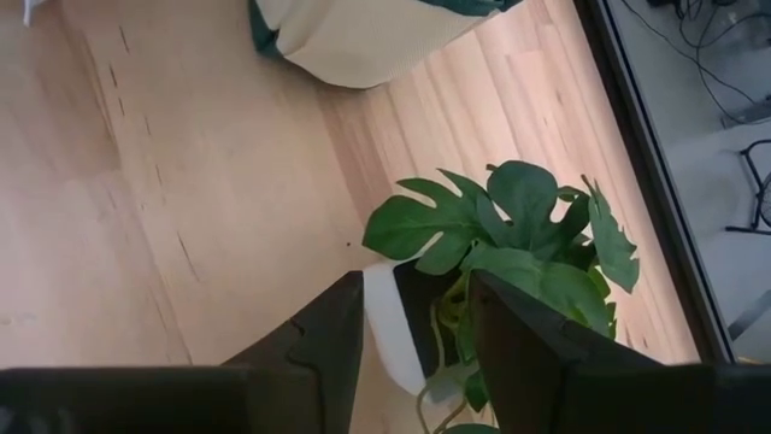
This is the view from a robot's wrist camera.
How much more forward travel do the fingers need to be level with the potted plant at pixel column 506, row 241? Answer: about 1.3 inches
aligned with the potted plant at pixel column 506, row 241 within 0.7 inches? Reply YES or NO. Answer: NO
